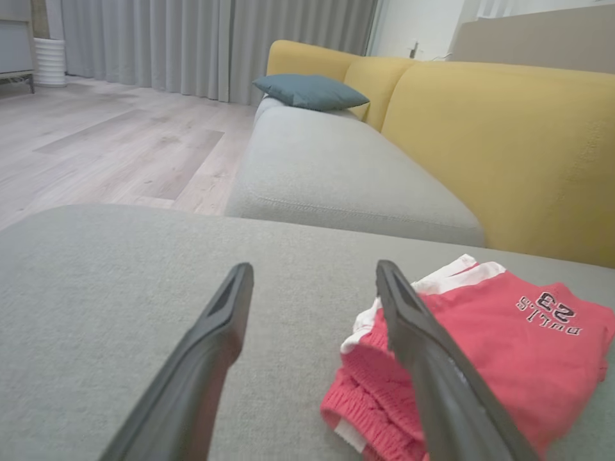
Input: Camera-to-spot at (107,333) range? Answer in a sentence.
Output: The distance from the camera to the spot at (107,333) is 225 millimeters.
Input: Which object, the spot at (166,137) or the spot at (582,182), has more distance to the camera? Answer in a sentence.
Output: As for the spot at (166,137) and the spot at (582,182), the farther away is the spot at (166,137).
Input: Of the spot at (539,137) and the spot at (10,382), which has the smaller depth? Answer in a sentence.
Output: The nearer to the camera, of the spot at (539,137) and the spot at (10,382), is the spot at (10,382).
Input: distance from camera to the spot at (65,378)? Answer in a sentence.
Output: The scene depth at the spot at (65,378) is 191 millimeters.
